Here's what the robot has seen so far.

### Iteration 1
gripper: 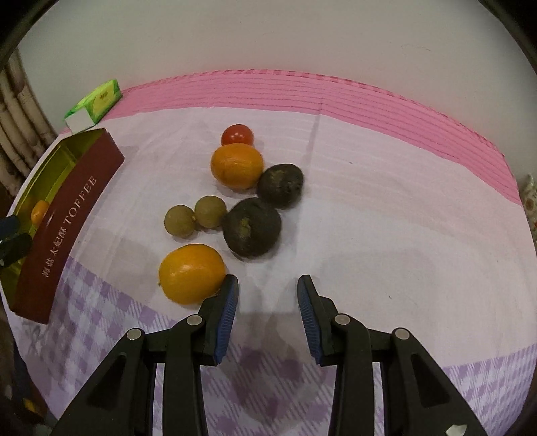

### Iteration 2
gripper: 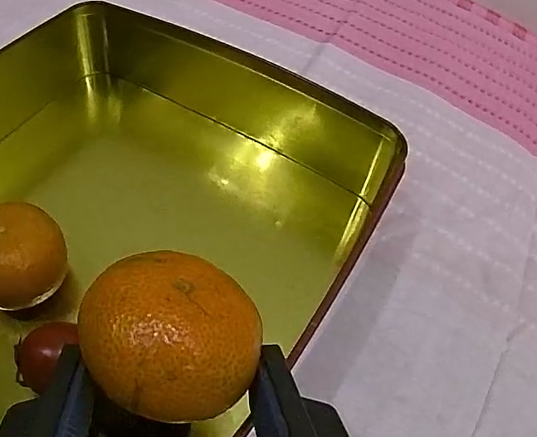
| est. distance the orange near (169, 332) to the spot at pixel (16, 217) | 102 millimetres |
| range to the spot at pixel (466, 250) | 231 millimetres |
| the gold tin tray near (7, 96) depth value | 216 millimetres |
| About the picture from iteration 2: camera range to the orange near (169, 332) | 100 millimetres |
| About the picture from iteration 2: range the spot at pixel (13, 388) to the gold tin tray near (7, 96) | 138 millimetres |
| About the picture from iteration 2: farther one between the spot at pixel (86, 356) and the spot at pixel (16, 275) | the spot at pixel (16, 275) |
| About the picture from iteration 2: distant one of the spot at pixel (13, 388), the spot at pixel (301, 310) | the spot at pixel (301, 310) |
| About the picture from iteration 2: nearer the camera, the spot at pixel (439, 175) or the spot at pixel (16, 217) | the spot at pixel (16, 217) |
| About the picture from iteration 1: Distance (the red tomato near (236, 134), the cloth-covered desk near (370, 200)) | 127 millimetres |
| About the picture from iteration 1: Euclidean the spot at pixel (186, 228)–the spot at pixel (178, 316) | 60 millimetres |
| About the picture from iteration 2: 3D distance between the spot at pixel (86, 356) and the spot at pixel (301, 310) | 108 millimetres |
